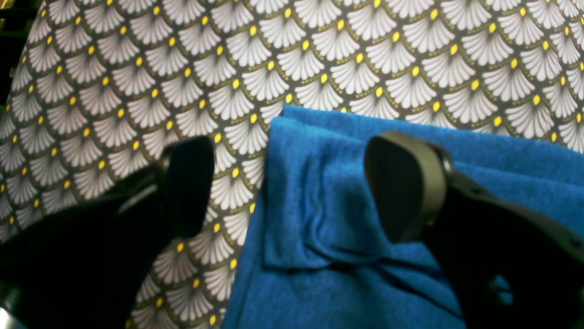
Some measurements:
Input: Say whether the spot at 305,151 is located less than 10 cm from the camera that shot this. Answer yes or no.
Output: no
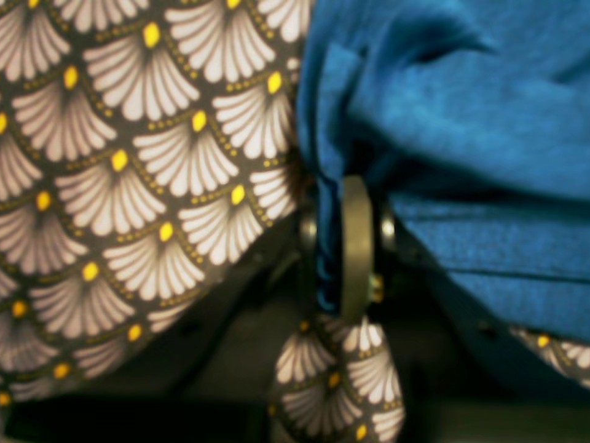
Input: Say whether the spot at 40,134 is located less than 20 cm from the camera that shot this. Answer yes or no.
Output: yes
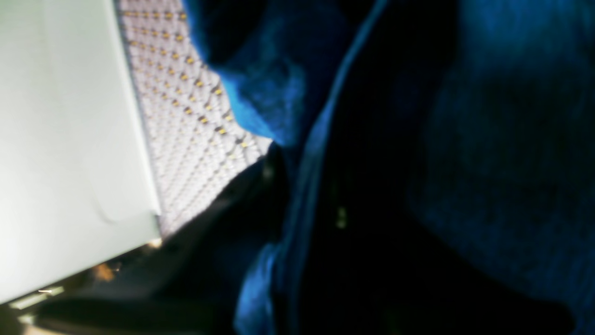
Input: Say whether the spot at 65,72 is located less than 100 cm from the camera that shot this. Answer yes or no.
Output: yes
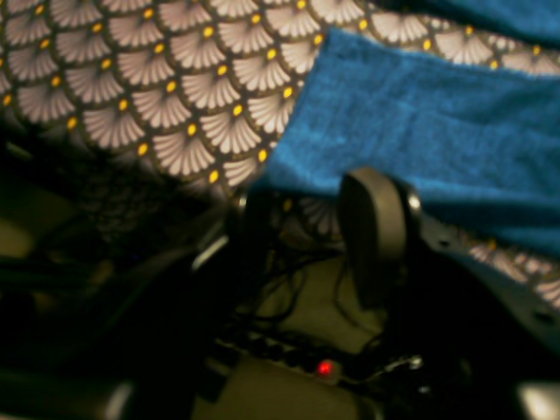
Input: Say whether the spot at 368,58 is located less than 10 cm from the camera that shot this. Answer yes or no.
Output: no
